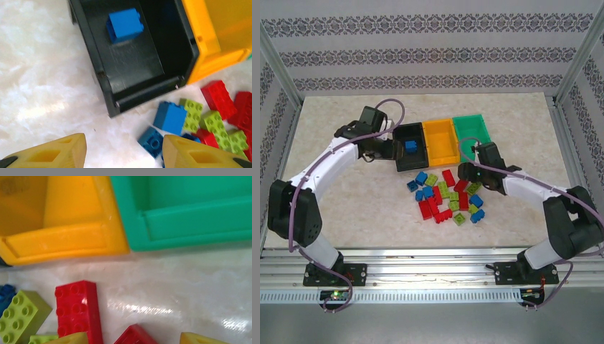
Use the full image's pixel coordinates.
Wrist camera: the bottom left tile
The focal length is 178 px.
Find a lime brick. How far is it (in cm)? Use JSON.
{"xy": [20, 317], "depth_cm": 16.8}
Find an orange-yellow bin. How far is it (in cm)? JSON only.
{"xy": [60, 240], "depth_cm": 14.1}
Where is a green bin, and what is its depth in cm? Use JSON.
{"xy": [205, 227], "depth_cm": 11.3}
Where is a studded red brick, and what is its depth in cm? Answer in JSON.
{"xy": [78, 312], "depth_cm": 14.9}
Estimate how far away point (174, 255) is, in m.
0.152
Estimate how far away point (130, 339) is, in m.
0.133
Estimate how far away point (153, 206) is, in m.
0.162
